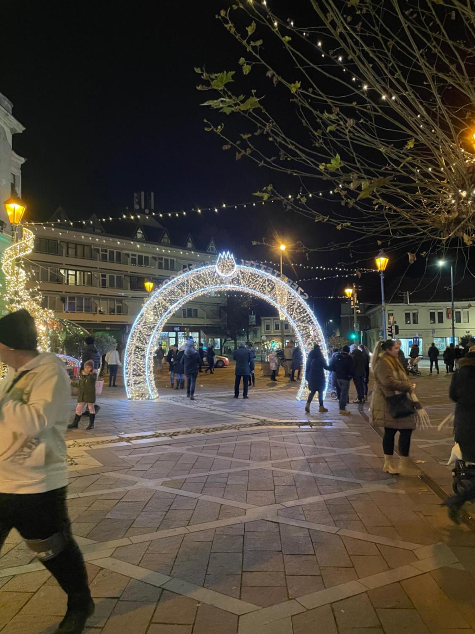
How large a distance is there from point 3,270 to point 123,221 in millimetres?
37739

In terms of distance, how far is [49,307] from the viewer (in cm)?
4066

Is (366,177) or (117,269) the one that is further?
(117,269)

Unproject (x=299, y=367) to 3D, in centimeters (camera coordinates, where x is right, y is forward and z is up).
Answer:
(250, 1875, -204)

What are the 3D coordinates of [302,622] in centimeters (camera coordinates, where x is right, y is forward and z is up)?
(40, 282, -186)

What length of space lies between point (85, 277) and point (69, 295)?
238 cm

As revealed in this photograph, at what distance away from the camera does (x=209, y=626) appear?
2787mm

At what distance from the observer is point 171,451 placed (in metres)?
7.36

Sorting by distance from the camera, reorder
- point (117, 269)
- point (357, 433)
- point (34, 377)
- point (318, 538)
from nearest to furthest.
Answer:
point (34, 377)
point (318, 538)
point (357, 433)
point (117, 269)

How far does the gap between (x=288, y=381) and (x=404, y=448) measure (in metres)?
14.2

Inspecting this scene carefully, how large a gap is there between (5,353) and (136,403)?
1093 centimetres

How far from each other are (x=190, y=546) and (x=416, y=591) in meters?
1.78

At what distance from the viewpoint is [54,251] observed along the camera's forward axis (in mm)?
41062

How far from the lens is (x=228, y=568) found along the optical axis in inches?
138

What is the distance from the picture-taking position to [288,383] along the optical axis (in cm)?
1914

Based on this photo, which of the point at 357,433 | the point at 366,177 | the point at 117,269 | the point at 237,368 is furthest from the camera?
the point at 117,269

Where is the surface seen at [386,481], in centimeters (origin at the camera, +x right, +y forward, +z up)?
(182, 566, -200)

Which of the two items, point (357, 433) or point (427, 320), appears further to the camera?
point (427, 320)

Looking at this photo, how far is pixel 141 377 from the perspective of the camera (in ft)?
46.8

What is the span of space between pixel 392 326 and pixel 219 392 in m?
10.7

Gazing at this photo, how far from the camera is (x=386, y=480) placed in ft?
18.7

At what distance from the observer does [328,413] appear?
1123 cm

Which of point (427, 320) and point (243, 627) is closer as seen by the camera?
point (243, 627)
